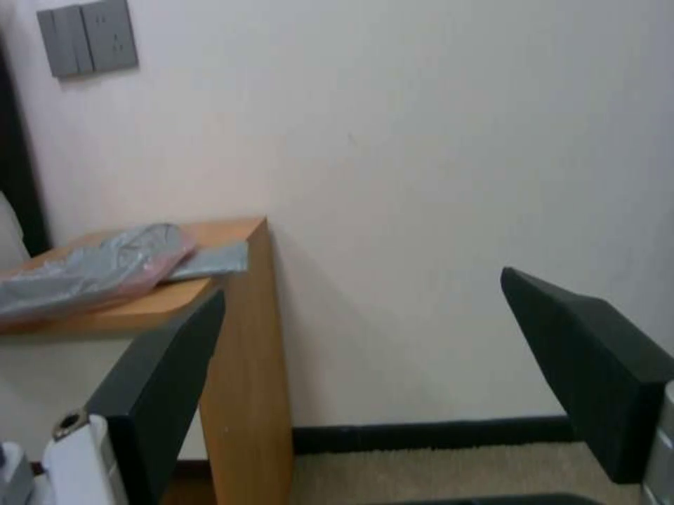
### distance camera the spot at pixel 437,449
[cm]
81.5 centimetres

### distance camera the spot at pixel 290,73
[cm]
64.1 centimetres

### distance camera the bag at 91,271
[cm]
40.3 centimetres

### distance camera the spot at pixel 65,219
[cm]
74.2 centimetres

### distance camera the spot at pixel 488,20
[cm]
59.5 centimetres

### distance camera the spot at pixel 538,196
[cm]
66.4 centimetres

